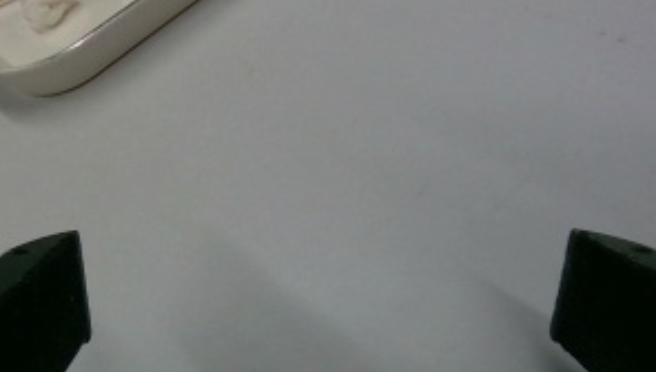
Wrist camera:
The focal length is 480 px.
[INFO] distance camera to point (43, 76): 7 in
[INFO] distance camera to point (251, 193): 5 in
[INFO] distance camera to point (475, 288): 5 in
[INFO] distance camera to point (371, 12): 7 in
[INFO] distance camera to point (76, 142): 6 in
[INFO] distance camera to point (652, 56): 6 in
